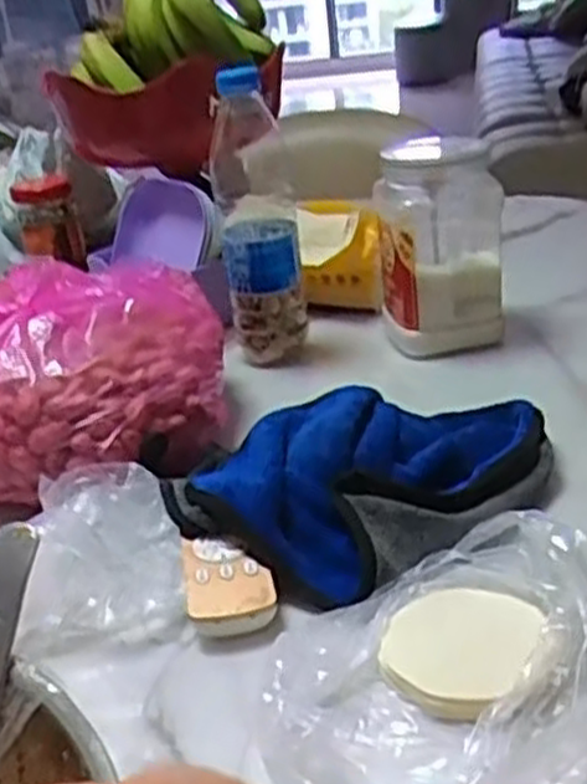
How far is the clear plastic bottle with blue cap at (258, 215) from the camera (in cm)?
73.9
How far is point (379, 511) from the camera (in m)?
0.55
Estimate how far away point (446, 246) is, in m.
0.71
